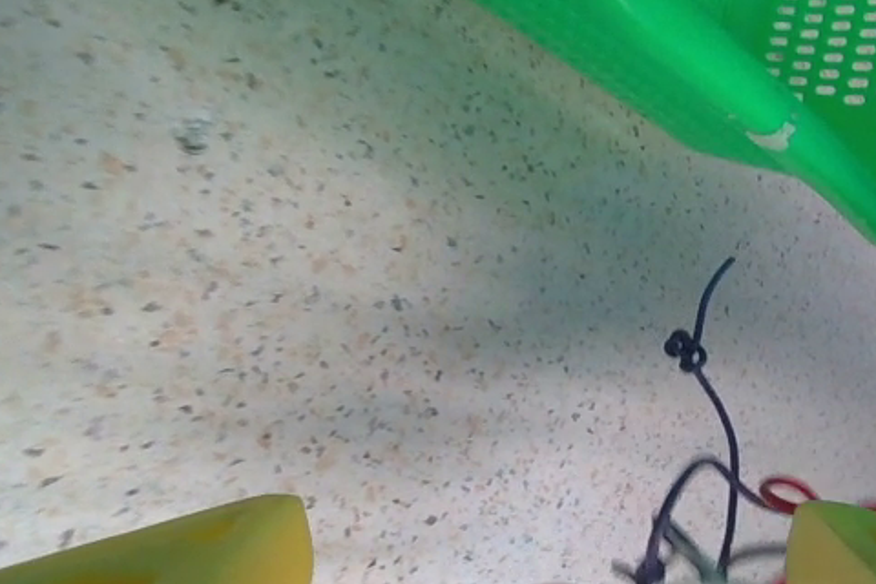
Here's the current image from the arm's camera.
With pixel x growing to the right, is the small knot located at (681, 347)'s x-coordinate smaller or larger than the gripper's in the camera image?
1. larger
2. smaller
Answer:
1
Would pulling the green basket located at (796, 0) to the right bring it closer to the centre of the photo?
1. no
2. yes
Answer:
1
